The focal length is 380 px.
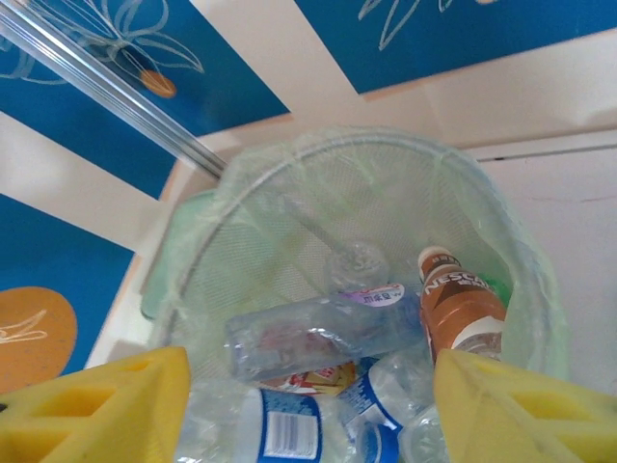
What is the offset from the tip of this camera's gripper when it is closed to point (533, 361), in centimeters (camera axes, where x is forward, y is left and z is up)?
(5.1, -8.7, -1.7)

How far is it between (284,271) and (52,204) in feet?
1.441

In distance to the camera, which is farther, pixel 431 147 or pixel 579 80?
pixel 579 80

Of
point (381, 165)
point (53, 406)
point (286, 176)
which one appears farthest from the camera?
point (286, 176)

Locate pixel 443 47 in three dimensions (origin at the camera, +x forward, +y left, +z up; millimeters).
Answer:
(423, -154, 207)

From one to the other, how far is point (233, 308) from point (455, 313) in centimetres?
18.9

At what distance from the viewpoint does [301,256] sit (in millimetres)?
376

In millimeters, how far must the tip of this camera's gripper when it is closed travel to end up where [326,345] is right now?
193

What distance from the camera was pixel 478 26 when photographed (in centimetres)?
38.8

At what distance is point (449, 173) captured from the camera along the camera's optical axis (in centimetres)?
21.6

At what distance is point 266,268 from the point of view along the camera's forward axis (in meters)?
0.361

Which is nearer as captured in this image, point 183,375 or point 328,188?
point 183,375

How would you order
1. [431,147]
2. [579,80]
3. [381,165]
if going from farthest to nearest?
[579,80] > [381,165] > [431,147]

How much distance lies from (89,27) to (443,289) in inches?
23.67

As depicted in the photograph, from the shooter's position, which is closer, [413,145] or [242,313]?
[413,145]

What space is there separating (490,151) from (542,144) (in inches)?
2.47

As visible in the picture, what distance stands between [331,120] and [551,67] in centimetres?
29.6

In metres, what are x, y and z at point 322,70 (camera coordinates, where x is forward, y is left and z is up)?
(0.504, -0.021, 0.214)

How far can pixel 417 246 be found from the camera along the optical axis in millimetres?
354

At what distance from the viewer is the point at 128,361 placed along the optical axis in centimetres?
8.2

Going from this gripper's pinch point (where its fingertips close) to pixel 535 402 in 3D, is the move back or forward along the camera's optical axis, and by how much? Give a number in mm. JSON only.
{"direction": "back", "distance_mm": 23}

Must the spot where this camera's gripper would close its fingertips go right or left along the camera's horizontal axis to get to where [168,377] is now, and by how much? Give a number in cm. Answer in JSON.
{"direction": "left", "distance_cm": 3.1}

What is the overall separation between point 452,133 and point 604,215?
21.8 centimetres

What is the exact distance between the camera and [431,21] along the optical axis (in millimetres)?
398

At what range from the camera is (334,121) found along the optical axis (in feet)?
1.955

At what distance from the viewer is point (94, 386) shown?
2.79 inches

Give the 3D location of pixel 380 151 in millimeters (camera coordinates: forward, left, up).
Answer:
(259, -50, 54)
